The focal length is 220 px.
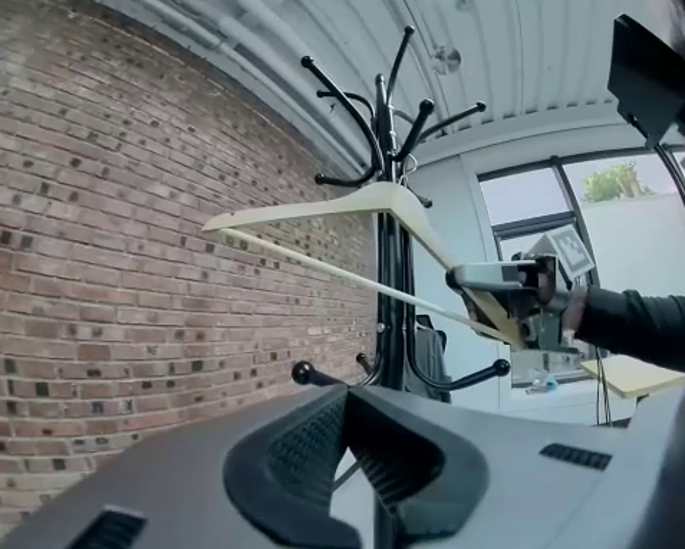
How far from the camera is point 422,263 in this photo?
1.95m

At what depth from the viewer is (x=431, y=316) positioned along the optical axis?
5.992ft

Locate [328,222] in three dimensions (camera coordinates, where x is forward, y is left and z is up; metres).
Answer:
(1.584, 0.107, 0.389)

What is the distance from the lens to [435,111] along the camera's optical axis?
1.60 metres

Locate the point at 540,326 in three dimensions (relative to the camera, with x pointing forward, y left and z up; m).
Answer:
(0.200, -0.237, -0.060)

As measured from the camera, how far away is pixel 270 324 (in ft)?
3.35

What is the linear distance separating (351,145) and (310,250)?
956 mm

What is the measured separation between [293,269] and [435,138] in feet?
6.45

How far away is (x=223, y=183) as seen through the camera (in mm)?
902

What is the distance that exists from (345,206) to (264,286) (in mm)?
868

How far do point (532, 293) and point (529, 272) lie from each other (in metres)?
0.03

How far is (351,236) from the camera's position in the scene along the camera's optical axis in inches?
72.45

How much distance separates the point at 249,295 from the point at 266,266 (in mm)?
179

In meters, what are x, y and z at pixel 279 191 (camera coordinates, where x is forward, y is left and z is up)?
(1.203, 0.367, 0.483)

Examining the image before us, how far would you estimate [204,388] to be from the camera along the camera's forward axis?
69.0 cm

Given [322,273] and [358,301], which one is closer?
[322,273]

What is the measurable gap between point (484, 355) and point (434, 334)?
0.50 metres

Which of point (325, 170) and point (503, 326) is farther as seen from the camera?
point (325, 170)

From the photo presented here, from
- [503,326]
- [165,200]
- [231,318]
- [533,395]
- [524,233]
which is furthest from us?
[524,233]

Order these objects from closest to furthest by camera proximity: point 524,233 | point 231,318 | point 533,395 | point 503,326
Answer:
point 503,326 < point 231,318 < point 533,395 < point 524,233

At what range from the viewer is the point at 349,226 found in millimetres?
1854

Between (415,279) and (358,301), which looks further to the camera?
(415,279)

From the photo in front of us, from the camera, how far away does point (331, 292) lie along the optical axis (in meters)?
1.48
